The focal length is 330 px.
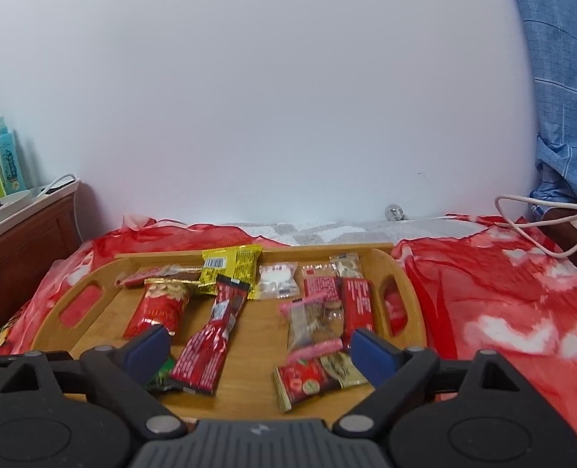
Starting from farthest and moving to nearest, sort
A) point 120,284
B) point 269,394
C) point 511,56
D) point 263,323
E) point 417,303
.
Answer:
point 511,56 → point 120,284 → point 263,323 → point 417,303 → point 269,394

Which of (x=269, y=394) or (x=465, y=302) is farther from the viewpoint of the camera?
(x=465, y=302)

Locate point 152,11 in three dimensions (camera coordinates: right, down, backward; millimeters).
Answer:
(-242, -423, -480)

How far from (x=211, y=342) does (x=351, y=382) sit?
0.394 feet

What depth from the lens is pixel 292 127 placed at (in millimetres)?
563

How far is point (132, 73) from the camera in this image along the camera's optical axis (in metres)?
0.535

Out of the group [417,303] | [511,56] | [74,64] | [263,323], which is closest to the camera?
[417,303]

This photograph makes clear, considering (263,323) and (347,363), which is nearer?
(347,363)

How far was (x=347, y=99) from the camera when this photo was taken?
53.4 cm

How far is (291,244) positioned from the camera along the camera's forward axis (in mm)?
489

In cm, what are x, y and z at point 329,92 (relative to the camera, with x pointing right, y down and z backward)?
(7.3, -24.3, -53.1)

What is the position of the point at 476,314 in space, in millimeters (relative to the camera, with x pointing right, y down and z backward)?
(192, 78, -289)

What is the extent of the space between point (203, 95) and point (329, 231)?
0.329m

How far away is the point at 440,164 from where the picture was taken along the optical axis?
0.560 metres

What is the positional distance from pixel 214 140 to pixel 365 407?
22.93 inches

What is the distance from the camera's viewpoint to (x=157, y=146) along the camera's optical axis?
0.595m

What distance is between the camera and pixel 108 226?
0.680 m

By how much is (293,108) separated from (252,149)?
10.6 centimetres

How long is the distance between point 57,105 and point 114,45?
199 millimetres

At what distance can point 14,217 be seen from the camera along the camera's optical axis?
42.6cm

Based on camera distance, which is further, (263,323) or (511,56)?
(511,56)

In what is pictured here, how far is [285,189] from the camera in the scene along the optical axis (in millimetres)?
611

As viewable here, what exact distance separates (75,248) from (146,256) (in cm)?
29.3
